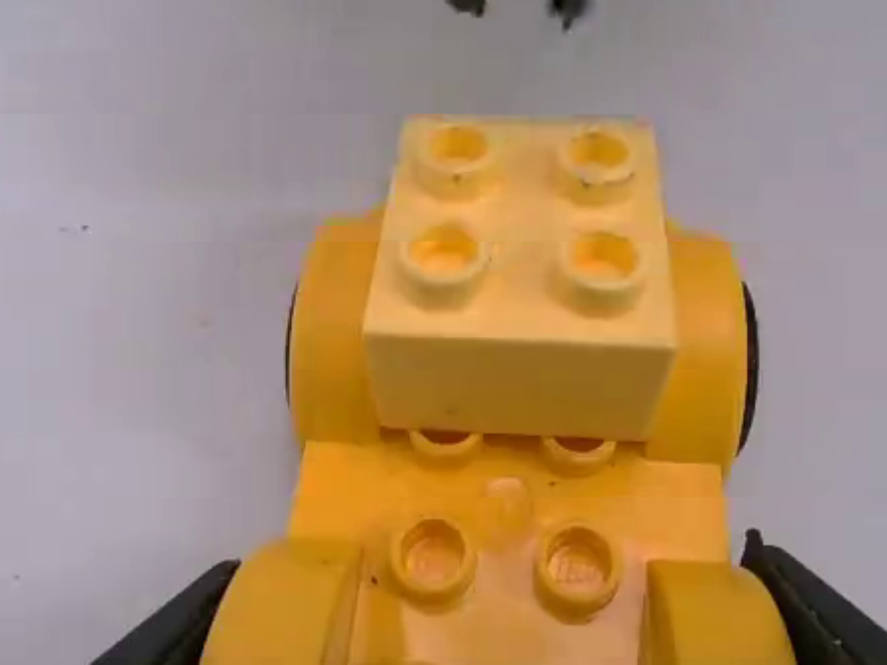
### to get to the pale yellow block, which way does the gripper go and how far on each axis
right: 0.3 cm; up: 3.9 cm; forward: 0.7 cm

